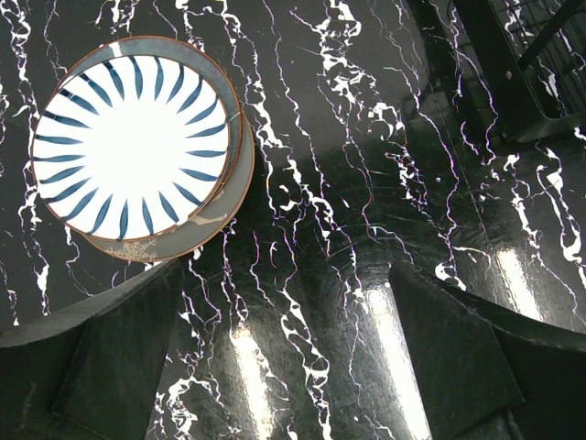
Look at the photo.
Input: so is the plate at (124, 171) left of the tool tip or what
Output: yep
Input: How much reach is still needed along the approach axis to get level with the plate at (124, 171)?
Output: 18.8 cm
